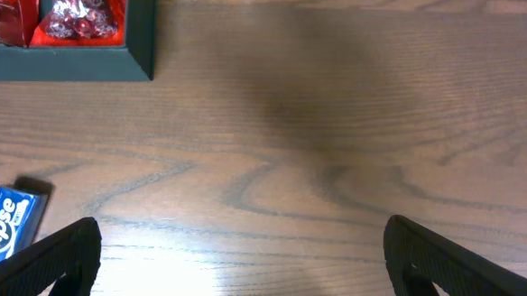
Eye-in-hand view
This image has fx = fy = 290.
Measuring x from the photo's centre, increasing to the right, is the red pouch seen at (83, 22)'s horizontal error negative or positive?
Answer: Negative
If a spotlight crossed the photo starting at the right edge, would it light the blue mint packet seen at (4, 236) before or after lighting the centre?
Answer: After
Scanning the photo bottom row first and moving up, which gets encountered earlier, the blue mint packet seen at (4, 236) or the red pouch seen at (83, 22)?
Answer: The blue mint packet
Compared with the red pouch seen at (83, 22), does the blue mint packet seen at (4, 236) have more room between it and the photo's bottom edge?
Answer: No
